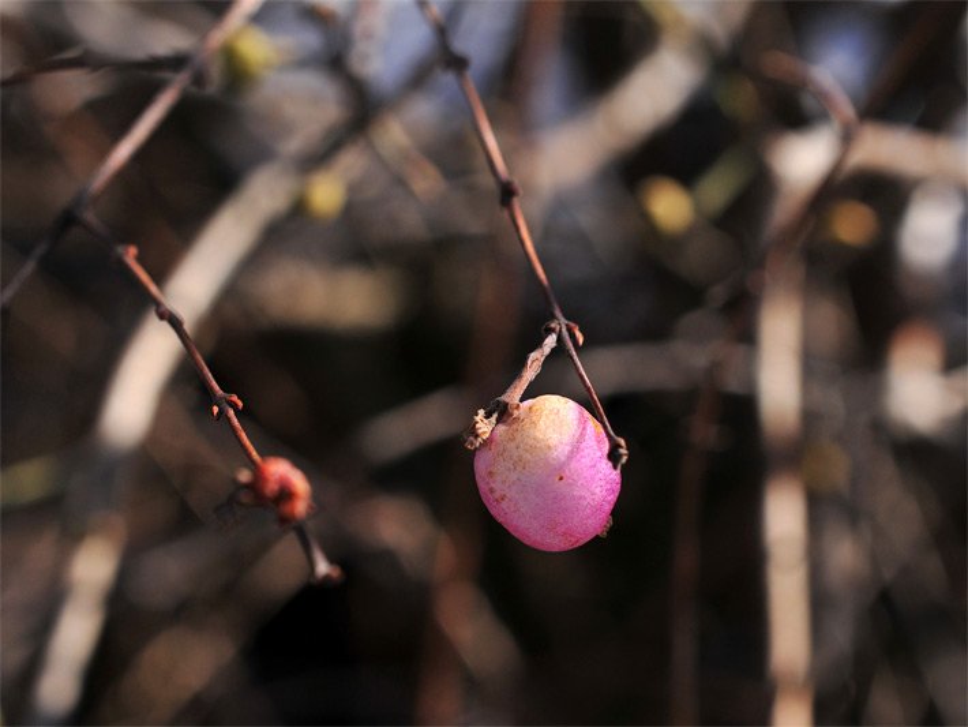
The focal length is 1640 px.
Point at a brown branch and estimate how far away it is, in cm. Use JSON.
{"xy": [209, 381], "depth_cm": 10.2}
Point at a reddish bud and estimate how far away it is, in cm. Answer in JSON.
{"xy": [282, 488], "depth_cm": 10.3}
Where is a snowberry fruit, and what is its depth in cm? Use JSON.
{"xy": [548, 473], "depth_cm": 10.1}
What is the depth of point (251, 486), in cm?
10.3
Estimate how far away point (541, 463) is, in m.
0.101
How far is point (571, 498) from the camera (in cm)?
10.1
